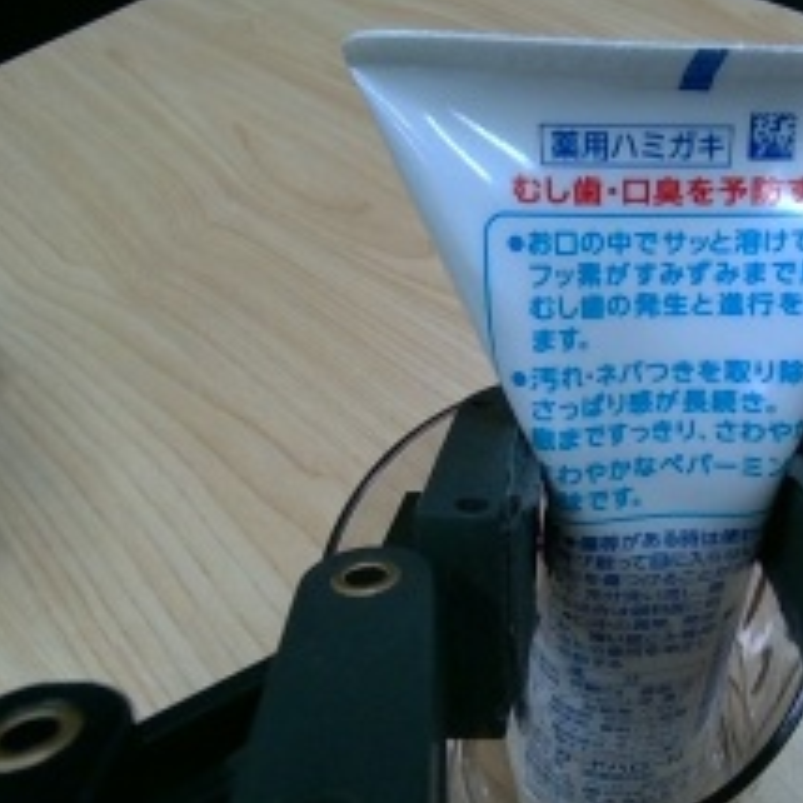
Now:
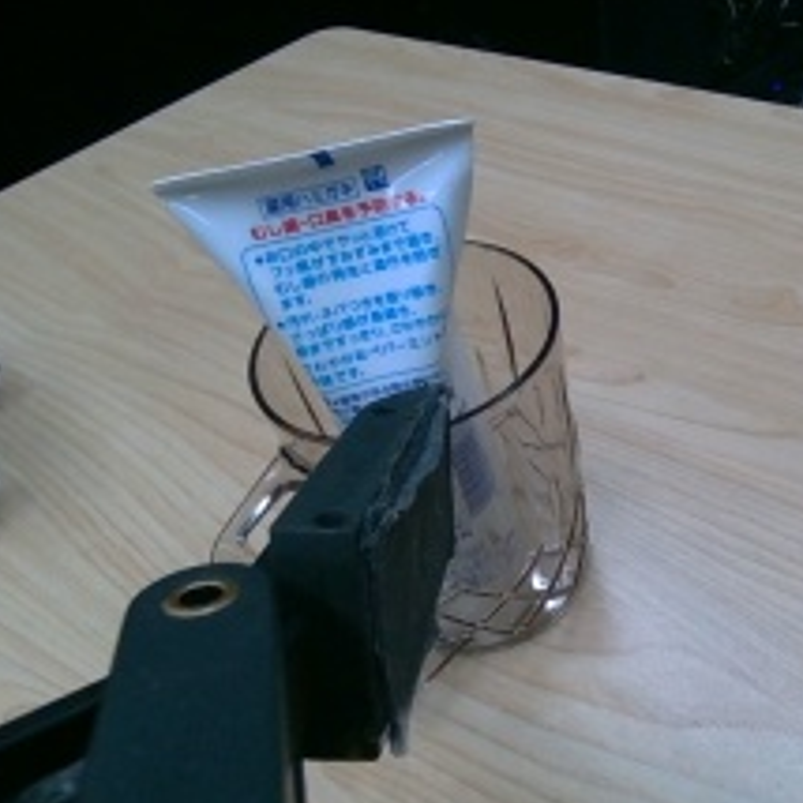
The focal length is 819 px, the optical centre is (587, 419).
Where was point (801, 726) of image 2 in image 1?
out of view
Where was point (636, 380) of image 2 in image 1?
hidden
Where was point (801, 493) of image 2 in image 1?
out of view
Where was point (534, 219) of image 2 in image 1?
hidden
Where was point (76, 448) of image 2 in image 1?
[66, 474]
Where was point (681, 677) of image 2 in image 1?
out of view
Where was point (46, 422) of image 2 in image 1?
[30, 427]
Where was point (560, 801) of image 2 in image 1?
out of view
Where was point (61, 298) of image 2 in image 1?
[57, 240]
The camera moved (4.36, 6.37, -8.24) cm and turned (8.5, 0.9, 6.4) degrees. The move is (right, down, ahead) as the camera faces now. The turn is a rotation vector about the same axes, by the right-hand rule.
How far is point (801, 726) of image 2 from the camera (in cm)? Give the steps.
In image 1: out of view, so can't triangulate
Depth ~ 22.2 cm
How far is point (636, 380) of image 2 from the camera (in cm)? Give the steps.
In image 1: hidden, so can't triangulate
Depth ~ 32.5 cm
